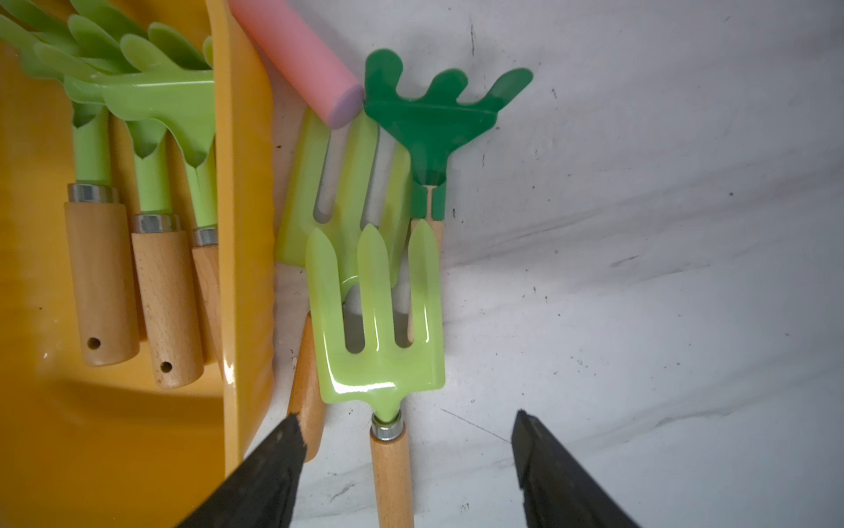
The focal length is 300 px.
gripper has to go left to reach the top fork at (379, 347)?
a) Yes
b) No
a) Yes
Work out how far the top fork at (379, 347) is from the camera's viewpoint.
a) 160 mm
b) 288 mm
a) 160 mm
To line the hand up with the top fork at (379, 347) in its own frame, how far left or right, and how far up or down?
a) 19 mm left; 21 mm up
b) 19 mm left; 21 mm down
b) 19 mm left; 21 mm down
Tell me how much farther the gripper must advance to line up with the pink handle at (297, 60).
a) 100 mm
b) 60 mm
a) 100 mm
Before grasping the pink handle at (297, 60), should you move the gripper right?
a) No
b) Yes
a) No
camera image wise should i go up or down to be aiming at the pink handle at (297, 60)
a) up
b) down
a) up
